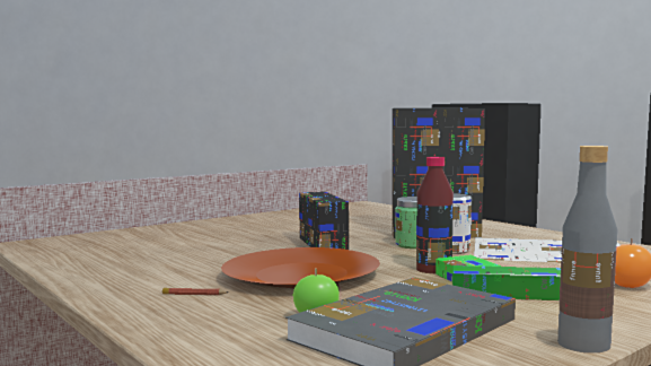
Relative to the camera, the box at pixel x=439, y=140 sits at a depth of 132.9 cm.
The camera's distance to the book at pixel x=399, y=324 comes out to 70.7 cm.
Looking at the plate at pixel x=299, y=266 and point x=222, y=292, the one further back is the plate at pixel x=299, y=266.
When the bottle at pixel x=588, y=260 and point x=291, y=263 are compared by camera distance, the farther is point x=291, y=263.
The estimated depth of point x=437, y=147 from the camera is 133.1 cm.
The depth at point x=50, y=240 is 140.6 cm.
The camera's distance to point x=473, y=258 comes out to 103.1 cm.
In camera coordinates, point x=414, y=148 has a depth of 133.2 cm.
